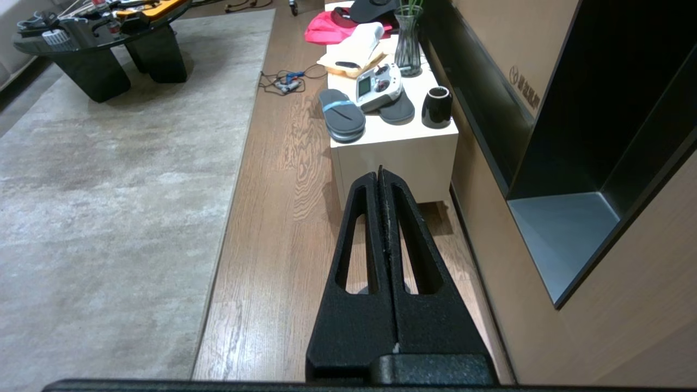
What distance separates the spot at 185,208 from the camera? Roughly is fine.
1.5m
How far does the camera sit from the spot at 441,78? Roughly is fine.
1.3m
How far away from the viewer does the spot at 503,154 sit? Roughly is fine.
0.9m
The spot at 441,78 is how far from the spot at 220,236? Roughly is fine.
1.0m
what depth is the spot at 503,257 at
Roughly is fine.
0.9m
